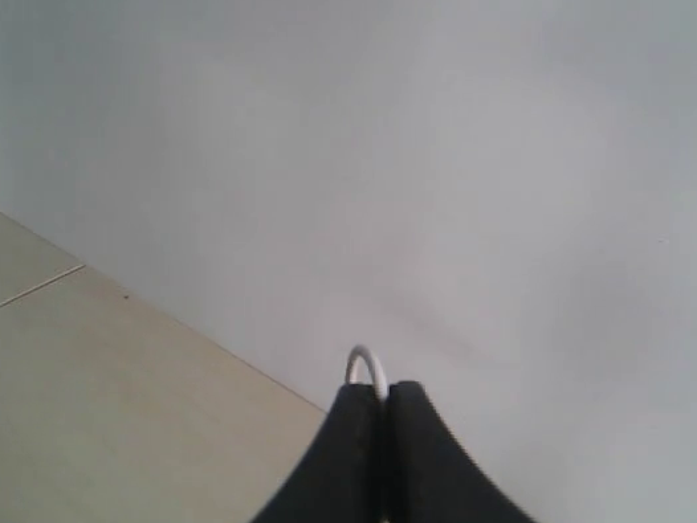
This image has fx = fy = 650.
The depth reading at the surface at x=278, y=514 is 78 mm.
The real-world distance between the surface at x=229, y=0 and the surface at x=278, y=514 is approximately 653 mm.
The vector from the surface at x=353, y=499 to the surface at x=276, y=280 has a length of 727 mm.
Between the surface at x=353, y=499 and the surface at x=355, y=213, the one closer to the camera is the surface at x=353, y=499.
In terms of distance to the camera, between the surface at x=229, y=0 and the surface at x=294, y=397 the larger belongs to the surface at x=294, y=397.
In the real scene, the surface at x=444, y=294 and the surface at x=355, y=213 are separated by 124 mm, point to point.
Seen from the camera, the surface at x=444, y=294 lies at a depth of 649 mm.
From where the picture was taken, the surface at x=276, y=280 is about 802 mm away.
